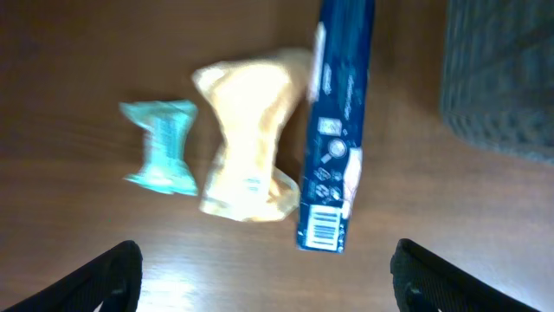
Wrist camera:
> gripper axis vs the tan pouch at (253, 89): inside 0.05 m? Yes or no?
yes
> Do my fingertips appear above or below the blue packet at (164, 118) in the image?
below
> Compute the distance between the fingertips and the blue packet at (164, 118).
0.295 m
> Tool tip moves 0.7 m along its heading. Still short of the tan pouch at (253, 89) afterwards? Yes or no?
no
